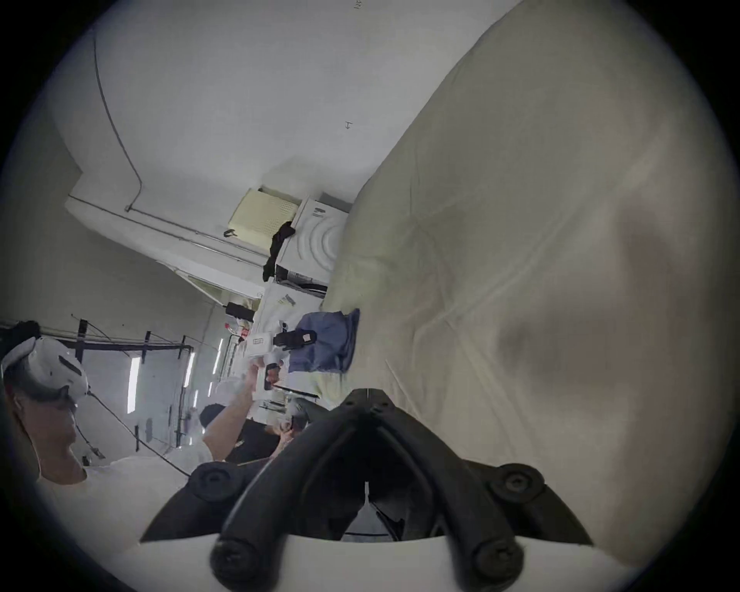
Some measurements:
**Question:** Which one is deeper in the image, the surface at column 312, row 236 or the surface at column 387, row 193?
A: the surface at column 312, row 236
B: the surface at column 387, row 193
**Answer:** A

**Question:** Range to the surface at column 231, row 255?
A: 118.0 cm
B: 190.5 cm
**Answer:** B

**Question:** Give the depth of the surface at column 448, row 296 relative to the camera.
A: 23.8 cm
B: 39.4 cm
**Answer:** A

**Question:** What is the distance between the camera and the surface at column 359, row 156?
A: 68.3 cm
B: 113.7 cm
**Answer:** B

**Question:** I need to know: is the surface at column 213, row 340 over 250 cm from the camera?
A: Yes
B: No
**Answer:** A

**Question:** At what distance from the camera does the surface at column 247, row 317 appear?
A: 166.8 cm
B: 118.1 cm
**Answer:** B

